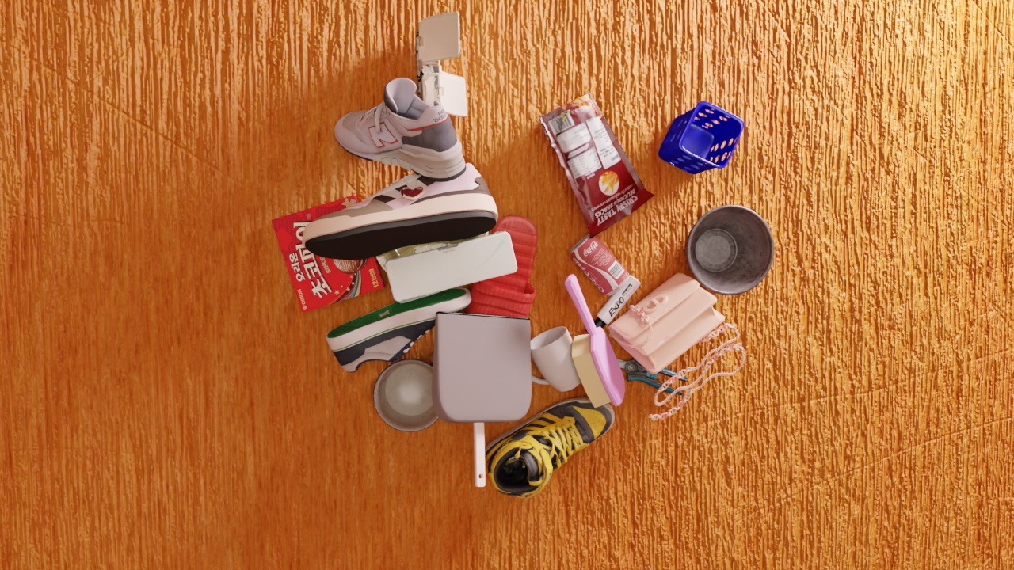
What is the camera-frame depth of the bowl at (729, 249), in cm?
119.6
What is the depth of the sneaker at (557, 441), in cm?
115.9
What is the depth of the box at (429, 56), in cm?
108.4
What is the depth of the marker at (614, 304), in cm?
120.5
